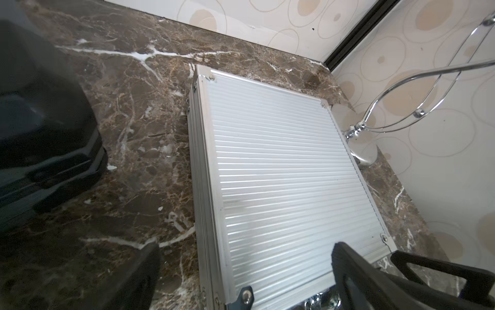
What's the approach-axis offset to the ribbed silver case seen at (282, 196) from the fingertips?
2.4 in
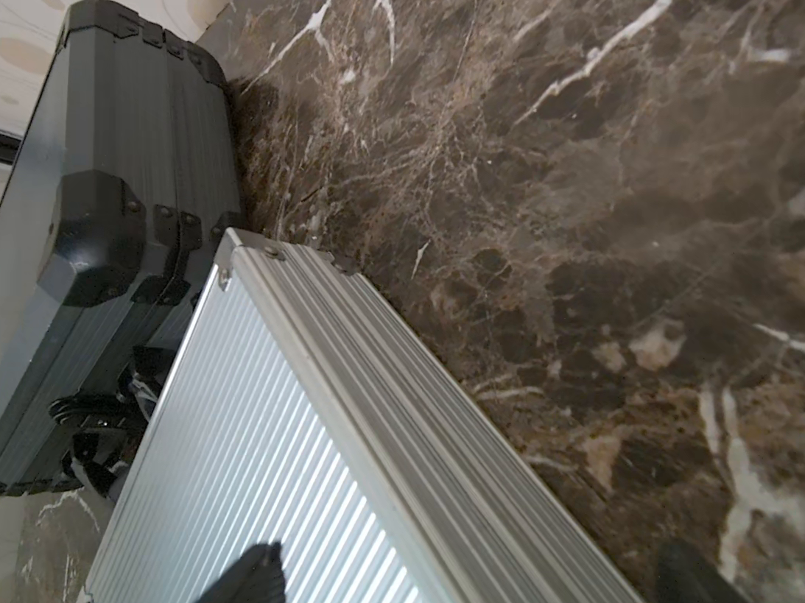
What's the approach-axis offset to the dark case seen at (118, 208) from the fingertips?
7.1 in
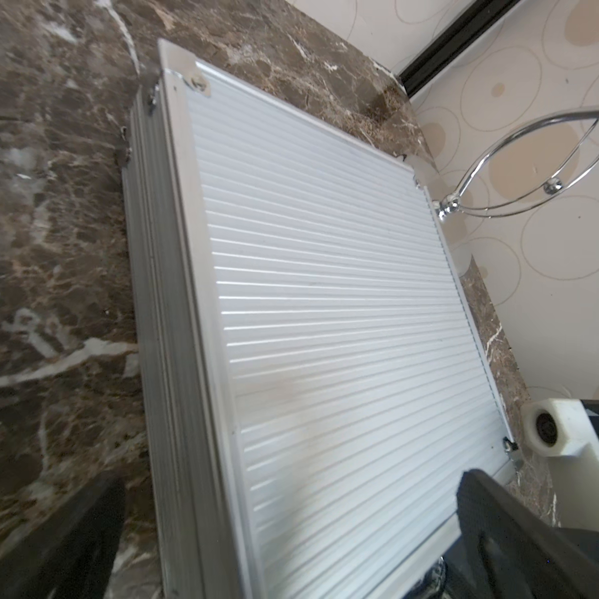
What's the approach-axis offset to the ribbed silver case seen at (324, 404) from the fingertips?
1.3 in
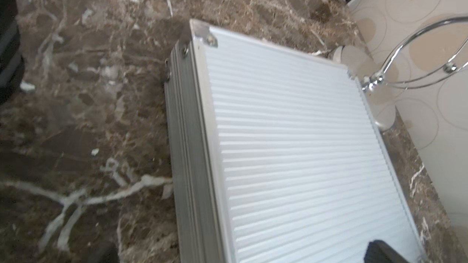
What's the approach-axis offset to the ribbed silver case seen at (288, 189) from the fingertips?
2.5 in
